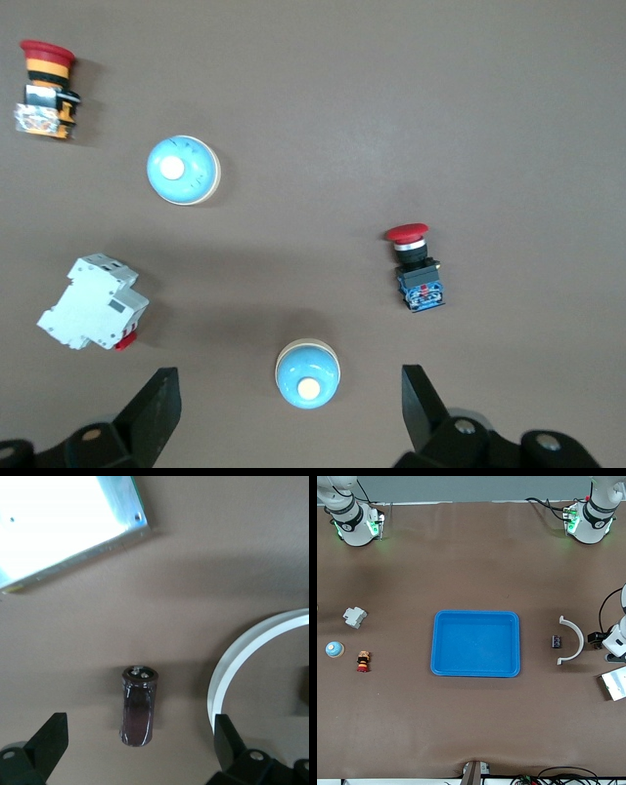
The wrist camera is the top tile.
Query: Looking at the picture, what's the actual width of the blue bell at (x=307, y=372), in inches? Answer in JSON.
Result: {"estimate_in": 2.4}
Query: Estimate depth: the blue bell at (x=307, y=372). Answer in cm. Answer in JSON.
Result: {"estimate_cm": 34.3}
